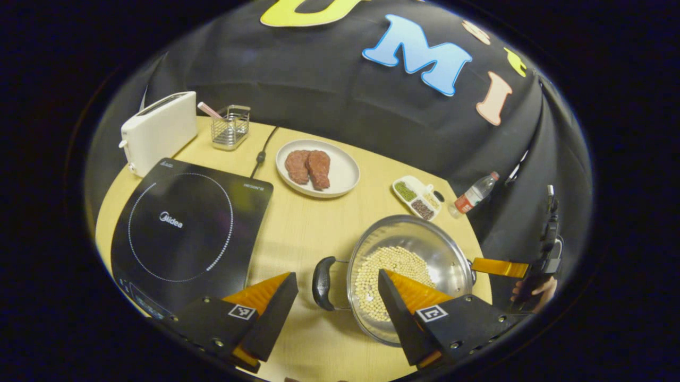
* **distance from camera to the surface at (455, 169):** 731 mm.
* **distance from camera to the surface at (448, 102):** 465 mm.
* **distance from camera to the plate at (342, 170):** 455 mm.
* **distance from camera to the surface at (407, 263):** 303 mm.
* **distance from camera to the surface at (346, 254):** 297 mm.
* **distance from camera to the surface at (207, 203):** 212 mm.
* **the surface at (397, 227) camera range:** 302 mm.
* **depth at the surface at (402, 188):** 492 mm.
